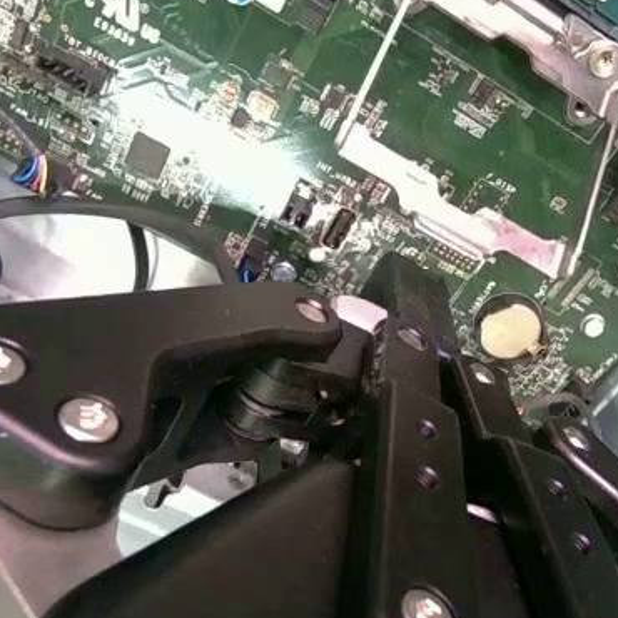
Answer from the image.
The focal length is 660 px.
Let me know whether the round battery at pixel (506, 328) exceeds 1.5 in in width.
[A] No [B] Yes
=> [A]
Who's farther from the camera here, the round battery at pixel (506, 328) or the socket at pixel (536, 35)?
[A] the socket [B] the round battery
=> [B]
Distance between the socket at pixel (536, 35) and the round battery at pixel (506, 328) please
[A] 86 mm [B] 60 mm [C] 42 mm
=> [A]
